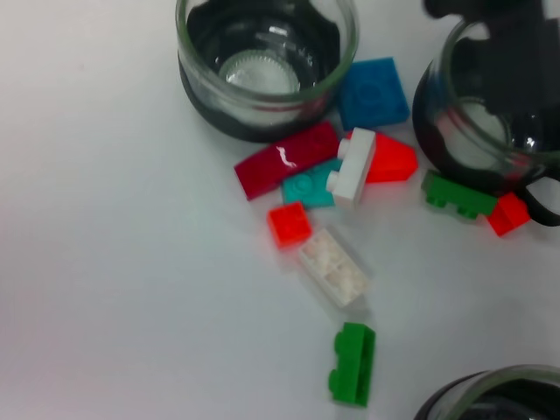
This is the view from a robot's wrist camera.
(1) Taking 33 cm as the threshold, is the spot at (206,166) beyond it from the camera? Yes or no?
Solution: no
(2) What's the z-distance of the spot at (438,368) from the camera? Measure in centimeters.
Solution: roughly 22.8 cm
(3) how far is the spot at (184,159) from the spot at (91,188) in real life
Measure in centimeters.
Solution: roughly 4.2 cm
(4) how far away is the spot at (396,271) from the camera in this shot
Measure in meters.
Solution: roughly 0.240 m
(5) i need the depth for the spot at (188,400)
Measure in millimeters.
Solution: roughly 211 mm
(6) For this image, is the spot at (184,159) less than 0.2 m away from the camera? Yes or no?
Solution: no
